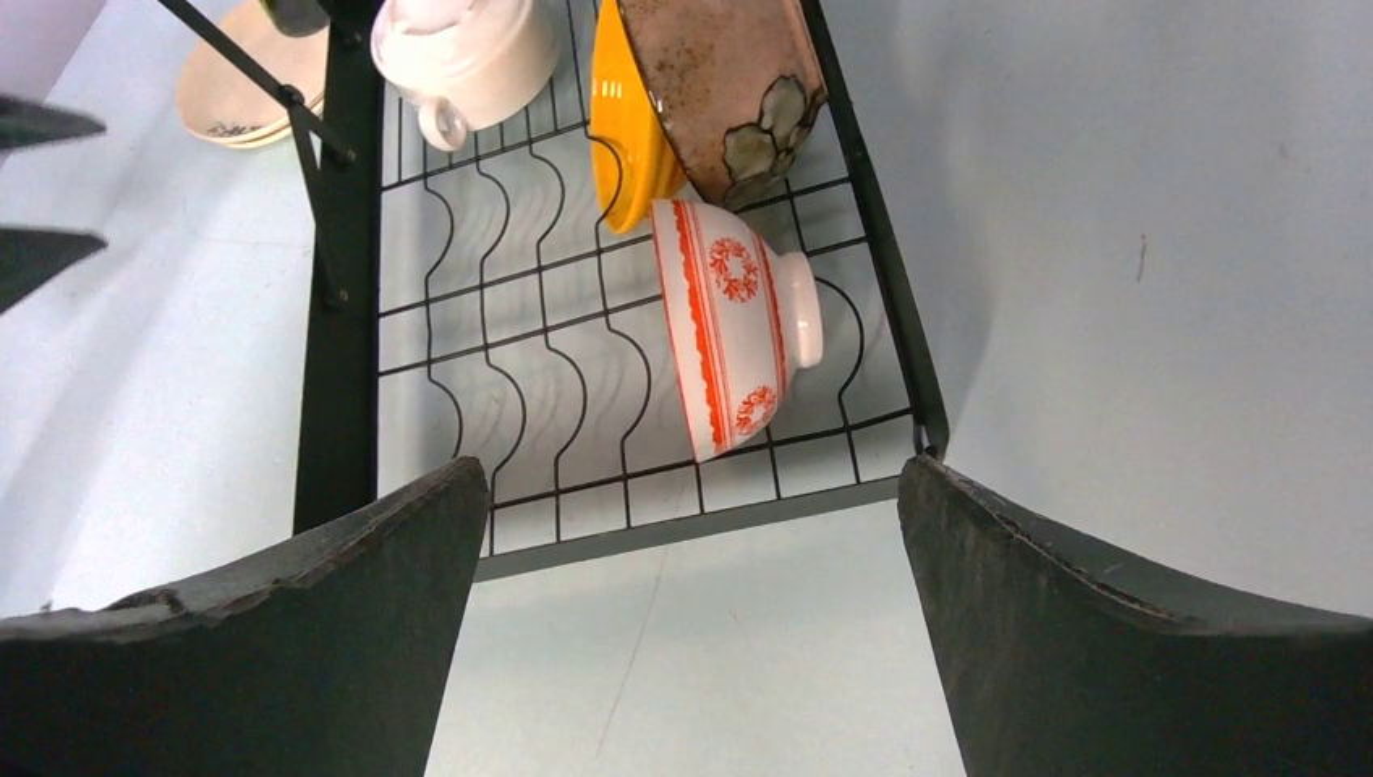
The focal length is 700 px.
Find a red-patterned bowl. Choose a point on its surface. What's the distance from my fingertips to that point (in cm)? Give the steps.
Where the fingertips would meet: pixel (689, 473), depth ≈ 14.9 cm
Red-patterned bowl: pixel (740, 303), depth ≈ 25.5 cm
Forward = object depth - fingertip depth = 25.5 - 14.9 = 10.6 cm
Right of the fingertips ≈ 1.8 cm
Down from the fingertips ≈ -4.9 cm
Distance = √(forward² + right² + down²) = √(10.6² + 1.8² + (-4.9)²) = 11.8 cm
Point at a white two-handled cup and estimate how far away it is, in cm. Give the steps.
Location: (470, 65)
Edge pixels: (382, 76), (551, 76)
Apparent size = 551 - 382 = 169 px
Actual size ≈ 9.6 cm
Distance = focal length · actual size / apparent size = 700 · 9.6 / 169 = 39.8 cm
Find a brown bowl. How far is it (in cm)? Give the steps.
Location: (727, 60)
Edge pixels: (656, 111), (817, 60)
Apparent size = √((817 - 656)² + (111 - 60)²) = 169 px
Actual size ≈ 7.3 cm
Distance = focal length · actual size / apparent size = 700 · 7.3 / 169 = 30.2 cm
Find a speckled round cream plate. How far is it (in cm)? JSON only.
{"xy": [230, 114], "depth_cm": 53.2}
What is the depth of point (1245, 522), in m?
0.28
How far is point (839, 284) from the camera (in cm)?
33.7
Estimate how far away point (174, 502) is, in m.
0.43
